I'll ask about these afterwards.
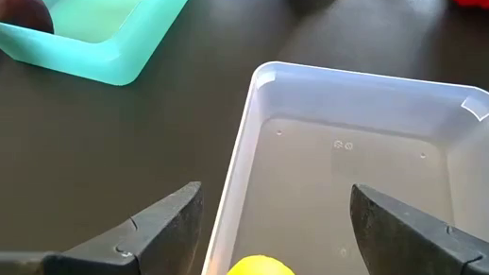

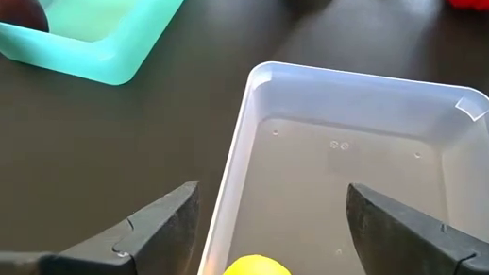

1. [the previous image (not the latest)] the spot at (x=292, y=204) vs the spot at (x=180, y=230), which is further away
the spot at (x=292, y=204)
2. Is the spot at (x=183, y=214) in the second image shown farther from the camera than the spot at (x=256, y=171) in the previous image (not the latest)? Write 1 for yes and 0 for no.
0
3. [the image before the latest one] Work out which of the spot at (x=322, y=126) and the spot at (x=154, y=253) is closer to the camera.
the spot at (x=154, y=253)
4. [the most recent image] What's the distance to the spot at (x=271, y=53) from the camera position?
349 millimetres
